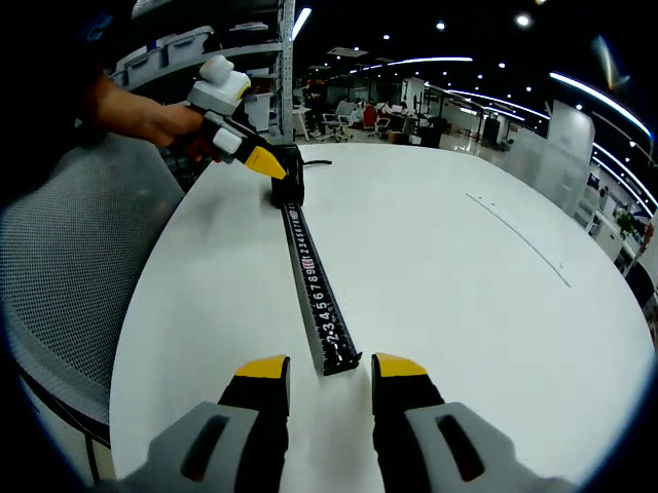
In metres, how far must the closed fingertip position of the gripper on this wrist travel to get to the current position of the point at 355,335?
0.038

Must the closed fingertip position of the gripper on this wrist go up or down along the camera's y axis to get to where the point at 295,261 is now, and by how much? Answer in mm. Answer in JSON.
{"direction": "up", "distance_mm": 54}

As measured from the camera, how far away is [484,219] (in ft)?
1.047

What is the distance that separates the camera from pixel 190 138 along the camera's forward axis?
218mm

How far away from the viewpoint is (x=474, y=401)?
10.9 cm

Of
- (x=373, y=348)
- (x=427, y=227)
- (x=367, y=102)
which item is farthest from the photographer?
(x=367, y=102)

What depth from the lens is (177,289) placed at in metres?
0.182

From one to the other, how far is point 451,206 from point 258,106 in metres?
1.255

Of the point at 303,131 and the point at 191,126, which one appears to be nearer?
the point at 191,126

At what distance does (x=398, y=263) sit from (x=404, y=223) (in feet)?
0.284

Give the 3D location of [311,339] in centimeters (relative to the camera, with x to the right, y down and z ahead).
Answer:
(-1.7, 6.5, 15.6)

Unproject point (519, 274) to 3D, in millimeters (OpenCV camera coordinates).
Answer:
(253, 28, 213)

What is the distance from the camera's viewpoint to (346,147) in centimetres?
62.7

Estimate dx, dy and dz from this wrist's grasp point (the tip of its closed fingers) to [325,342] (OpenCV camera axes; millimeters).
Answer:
(-9, -2, 12)

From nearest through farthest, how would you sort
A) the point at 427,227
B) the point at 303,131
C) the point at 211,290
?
the point at 211,290, the point at 427,227, the point at 303,131

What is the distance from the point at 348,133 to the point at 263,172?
4.919 metres

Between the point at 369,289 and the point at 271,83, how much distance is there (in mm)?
1415

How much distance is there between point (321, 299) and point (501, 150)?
6.543 m

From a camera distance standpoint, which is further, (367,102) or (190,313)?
(367,102)

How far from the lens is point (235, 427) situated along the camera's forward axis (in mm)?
46

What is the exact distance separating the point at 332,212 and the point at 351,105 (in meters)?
4.873

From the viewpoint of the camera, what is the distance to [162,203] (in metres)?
0.301

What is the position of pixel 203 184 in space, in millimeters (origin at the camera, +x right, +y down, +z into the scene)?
(-285, -153, 400)

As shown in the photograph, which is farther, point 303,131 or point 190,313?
point 303,131

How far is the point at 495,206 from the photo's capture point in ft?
1.209

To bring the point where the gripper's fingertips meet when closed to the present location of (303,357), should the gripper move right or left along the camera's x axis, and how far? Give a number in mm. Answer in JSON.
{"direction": "left", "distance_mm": 25}

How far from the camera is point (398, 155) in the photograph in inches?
23.24
